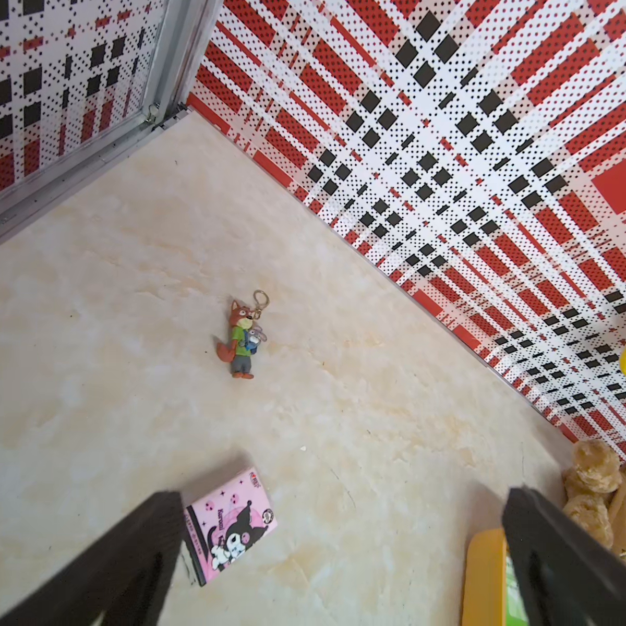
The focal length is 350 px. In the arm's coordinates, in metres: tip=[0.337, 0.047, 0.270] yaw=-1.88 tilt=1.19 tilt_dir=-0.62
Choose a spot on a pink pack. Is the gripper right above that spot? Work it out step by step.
Pink pack: pixel (231, 518)
Going straight down, the gripper lands at: (133, 551)
Offset right in the picture ≈ 0.061 m
Offset up in the picture ≈ 0.022 m
Picture right, in the arm's axes = (cos(yaw), sin(yaw)) = (cos(-1.88), sin(-1.88)) = (-0.304, -0.953)
Picture up, in the arm's axes = (-sin(yaw), cos(yaw)) = (0.953, -0.304)
Move = offset right * picture right + offset up * picture up = 0.061 * (-0.304, -0.953) + 0.022 * (0.953, -0.304) = (0.002, -0.065) m
New position = tip + move = (0.337, 0.047) + (0.002, -0.065) = (0.339, -0.018) m
Length of the move = sqrt(0.002^2 + (-0.065)^2) = 0.065 m
Lined up (within 0.02 m)? 0.065 >= 0.02, so no
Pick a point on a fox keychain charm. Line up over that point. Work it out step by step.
Fox keychain charm: pixel (235, 353)
Going straight down, the gripper lands at: (133, 551)
Offset right in the picture ≈ 0.043 m
Offset up in the picture ≈ 0.164 m
Picture right, in the arm's axes = (cos(yaw), sin(yaw)) = (cos(-1.88), sin(-1.88)) = (-0.304, -0.953)
Picture up, in the arm's axes = (-sin(yaw), cos(yaw)) = (0.953, -0.304)
Move = offset right * picture right + offset up * picture up = 0.043 * (-0.304, -0.953) + 0.164 * (0.953, -0.304) = (0.143, -0.091) m
New position = tip + move = (0.337, 0.047) + (0.143, -0.091) = (0.480, -0.044) m
Length of the move = sqrt(0.143^2 + (-0.091)^2) = 0.169 m
Lined up before moving (within 0.02 m)? 0.169 >= 0.02, so no
